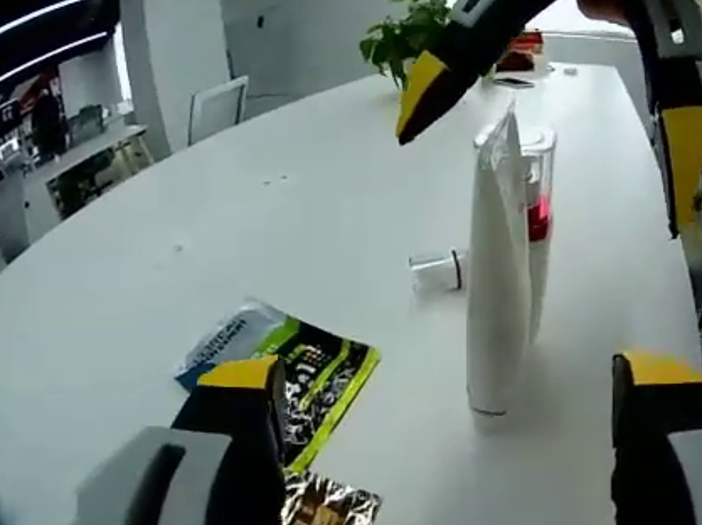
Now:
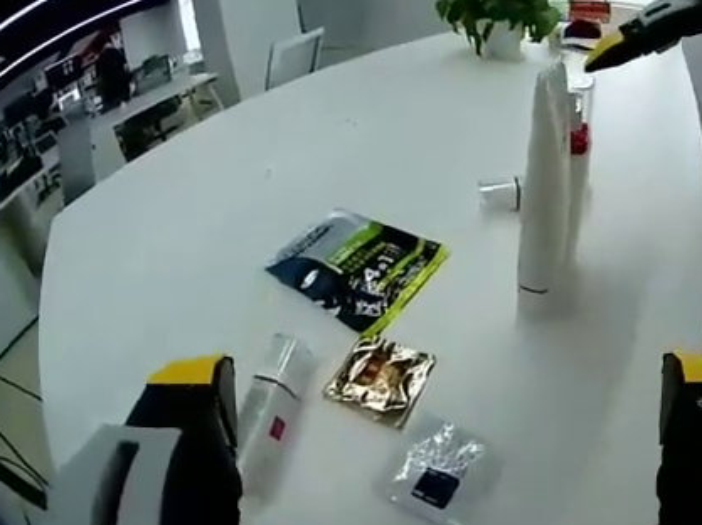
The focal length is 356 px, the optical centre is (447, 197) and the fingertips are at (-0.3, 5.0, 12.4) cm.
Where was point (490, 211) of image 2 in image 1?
[426, 294]
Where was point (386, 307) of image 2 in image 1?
[312, 431]
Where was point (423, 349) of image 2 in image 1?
[362, 486]
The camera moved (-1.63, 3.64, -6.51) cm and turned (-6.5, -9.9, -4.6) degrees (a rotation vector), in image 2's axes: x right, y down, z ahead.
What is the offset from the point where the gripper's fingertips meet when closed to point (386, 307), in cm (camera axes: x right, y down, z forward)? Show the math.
In image 1: (312, 431)
Lens distortion: too large to triangulate
Depth by eye ≈ 28.1 cm
Right of the camera ≈ -5.0 cm
Down from the camera ≈ 9.1 cm
From the fingertips = (right, down, depth) - fingertips = (-5.0, 9.1, 28.1) - (-0.3, 5.0, 12.4) = (-4.7, 4.1, 15.7) cm
Would closing now pinch that exact spot? no
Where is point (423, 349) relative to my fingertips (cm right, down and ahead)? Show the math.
In image 1: (362, 486)
Lens distortion: too large to triangulate
Depth by eye ≈ 24.5 cm
Right of the camera ≈ -1.8 cm
Down from the camera ≈ 11.2 cm
From the fingertips = (right, down, depth) - fingertips = (-1.8, 11.2, 24.5) - (-0.3, 5.0, 12.4) = (-1.5, 6.2, 12.1) cm
Would closing now pinch that exact spot? no
